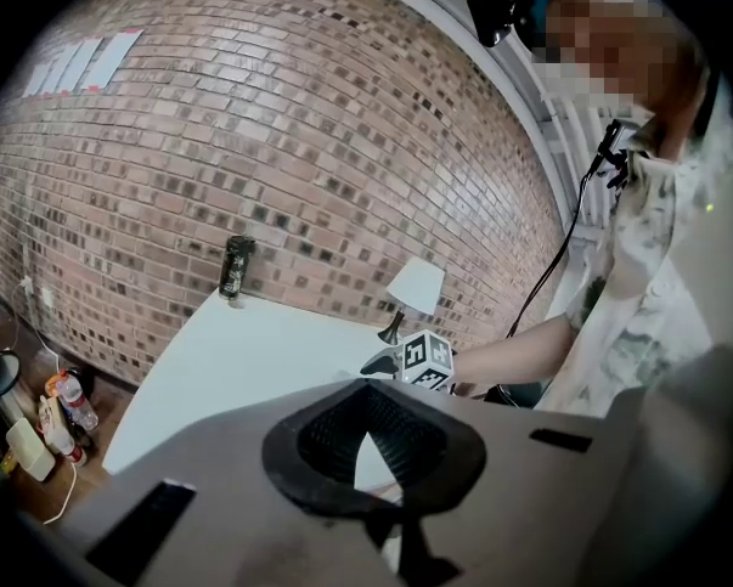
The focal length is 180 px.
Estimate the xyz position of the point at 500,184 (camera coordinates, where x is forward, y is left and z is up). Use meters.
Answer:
(0.892, -0.827, 0.678)

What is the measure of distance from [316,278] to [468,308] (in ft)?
3.360

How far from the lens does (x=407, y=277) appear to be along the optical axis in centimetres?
70.4

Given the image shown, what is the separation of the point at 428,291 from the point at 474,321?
0.835m

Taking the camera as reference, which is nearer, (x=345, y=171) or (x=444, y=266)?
(x=345, y=171)

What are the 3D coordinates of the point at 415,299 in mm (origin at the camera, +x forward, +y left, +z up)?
(679, -183, -23)

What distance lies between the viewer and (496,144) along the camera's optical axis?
78.1 cm

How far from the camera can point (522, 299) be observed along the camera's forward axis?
153.8 centimetres

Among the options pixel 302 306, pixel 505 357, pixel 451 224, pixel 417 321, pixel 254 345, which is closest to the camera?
pixel 505 357

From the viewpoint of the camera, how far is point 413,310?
968mm

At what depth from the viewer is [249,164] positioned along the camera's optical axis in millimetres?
471

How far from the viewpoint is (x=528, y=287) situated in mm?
1511

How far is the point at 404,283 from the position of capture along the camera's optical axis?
0.700 metres

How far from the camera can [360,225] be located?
69.4cm

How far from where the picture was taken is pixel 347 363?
51.9 cm

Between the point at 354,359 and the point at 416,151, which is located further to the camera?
the point at 416,151

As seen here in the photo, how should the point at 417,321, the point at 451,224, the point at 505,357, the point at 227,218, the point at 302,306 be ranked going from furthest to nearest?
the point at 417,321, the point at 451,224, the point at 302,306, the point at 227,218, the point at 505,357

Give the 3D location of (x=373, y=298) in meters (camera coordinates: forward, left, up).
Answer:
(0.840, -0.034, -0.022)

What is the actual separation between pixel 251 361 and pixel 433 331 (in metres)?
1.009

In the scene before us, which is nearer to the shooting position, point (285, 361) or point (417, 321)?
point (285, 361)

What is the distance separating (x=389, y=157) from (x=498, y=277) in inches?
45.04

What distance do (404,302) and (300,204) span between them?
51.2 centimetres

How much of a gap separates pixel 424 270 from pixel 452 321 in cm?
62.8
